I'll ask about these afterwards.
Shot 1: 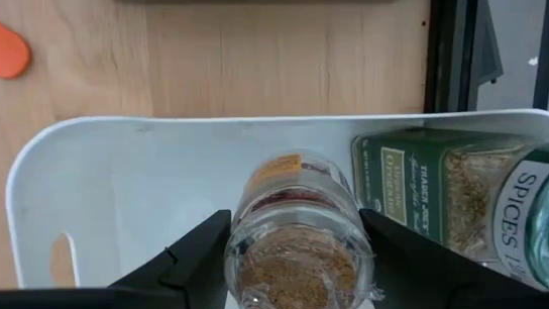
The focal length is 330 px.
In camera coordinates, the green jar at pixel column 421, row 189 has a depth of 129 mm.
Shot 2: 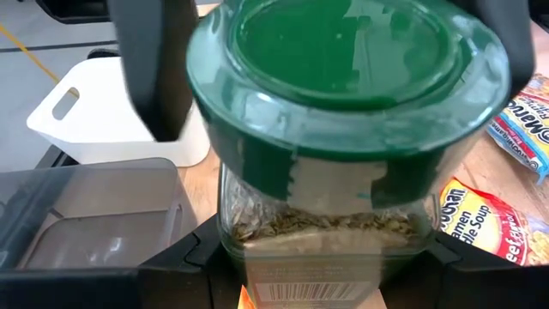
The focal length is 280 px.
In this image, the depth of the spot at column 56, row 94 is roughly 350 mm.
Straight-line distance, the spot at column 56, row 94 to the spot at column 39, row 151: 1721 mm.
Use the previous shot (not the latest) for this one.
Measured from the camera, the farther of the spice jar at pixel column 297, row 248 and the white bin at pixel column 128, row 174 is the white bin.
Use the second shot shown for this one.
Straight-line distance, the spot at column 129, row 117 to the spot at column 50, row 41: 3066 mm.
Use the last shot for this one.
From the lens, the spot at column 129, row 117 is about 422 mm away.
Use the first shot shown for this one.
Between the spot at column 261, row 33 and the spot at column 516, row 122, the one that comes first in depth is the spot at column 516, row 122.
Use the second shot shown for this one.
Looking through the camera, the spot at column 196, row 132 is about 322 mm away.
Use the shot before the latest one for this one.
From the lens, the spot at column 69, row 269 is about 167 mm away.
